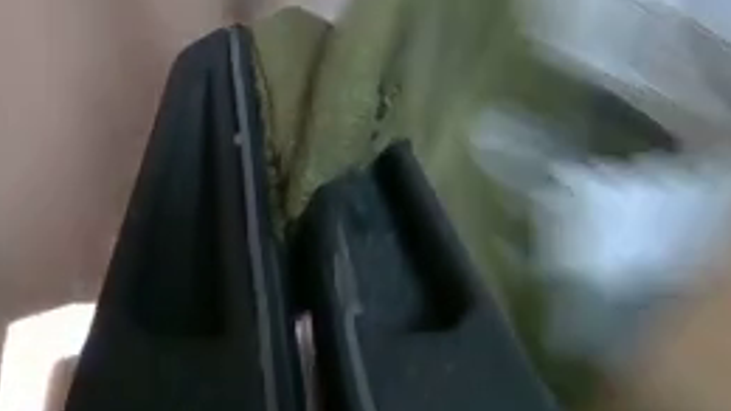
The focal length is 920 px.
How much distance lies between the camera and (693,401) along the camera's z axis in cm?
122.7

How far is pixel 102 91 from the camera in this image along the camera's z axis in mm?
1062

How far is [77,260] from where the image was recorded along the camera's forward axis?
116.7 cm

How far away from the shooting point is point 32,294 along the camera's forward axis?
3.733ft

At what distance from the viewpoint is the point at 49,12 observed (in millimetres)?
922

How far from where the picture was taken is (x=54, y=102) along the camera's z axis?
0.993 m
